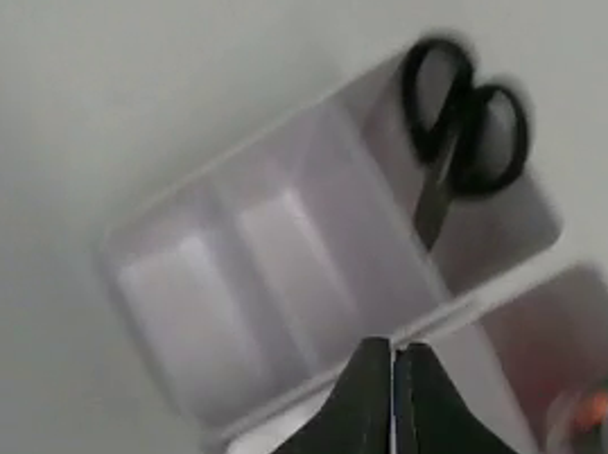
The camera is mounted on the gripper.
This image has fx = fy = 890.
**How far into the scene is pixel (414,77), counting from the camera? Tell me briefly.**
Its depth is about 34.9 cm.

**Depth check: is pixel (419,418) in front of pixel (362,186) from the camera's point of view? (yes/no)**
Yes

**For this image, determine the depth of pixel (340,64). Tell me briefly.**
It's 47.4 cm away.

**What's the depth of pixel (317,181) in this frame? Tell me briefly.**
I'd estimate 39.9 cm.

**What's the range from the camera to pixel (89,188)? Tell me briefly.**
The depth is 43.5 cm.

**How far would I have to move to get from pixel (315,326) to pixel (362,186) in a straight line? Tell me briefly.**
Estimated: 10.3 cm.

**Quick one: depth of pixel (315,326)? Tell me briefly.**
That's 42.9 cm.

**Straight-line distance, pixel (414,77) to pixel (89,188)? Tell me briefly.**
Roughly 17.3 cm in a straight line.

